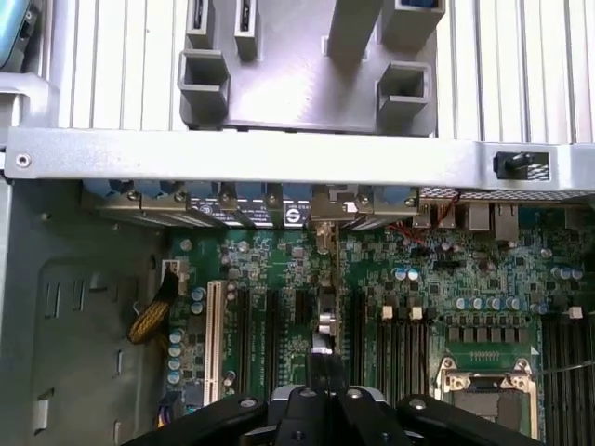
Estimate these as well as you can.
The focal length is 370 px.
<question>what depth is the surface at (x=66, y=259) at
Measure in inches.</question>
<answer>Measured from the camera, the surface at (x=66, y=259) is 6.0in away.</answer>
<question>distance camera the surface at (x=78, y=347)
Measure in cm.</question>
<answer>The surface at (x=78, y=347) lies at roughly 16.4cm from the camera.</answer>
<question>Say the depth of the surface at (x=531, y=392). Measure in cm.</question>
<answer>Relative to the camera, the surface at (x=531, y=392) sits at a depth of 26.5cm.</answer>
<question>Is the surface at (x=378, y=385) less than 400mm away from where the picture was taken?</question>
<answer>yes</answer>
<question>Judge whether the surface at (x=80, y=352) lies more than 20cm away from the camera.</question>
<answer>no</answer>
